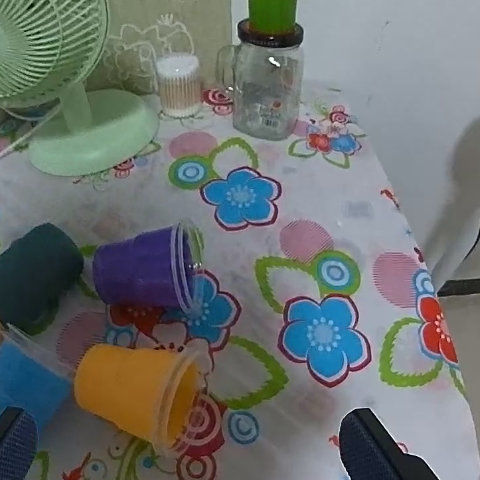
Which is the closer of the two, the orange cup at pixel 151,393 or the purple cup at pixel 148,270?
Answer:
The orange cup.
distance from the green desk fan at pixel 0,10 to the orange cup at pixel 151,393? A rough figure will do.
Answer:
About 32 centimetres apart.
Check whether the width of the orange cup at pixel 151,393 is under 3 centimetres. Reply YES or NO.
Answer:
NO
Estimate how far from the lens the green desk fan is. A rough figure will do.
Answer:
Approximately 24 centimetres.
